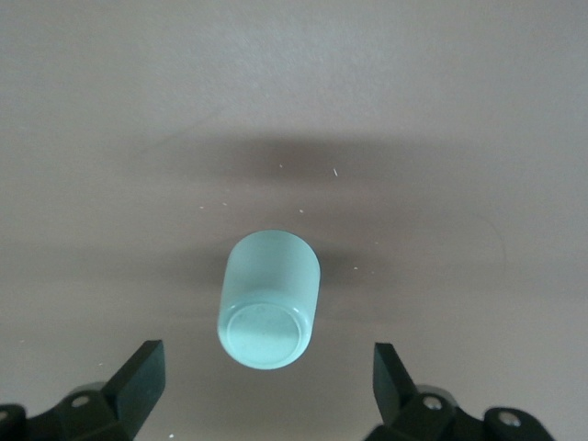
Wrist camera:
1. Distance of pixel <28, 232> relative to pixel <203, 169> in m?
Around 0.152 m
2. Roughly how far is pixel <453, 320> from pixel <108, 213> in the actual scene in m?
Around 0.295 m
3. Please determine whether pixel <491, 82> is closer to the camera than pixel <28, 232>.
Yes
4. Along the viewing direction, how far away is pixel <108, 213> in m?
Around 0.274 m
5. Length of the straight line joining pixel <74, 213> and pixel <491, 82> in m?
Around 0.322 m
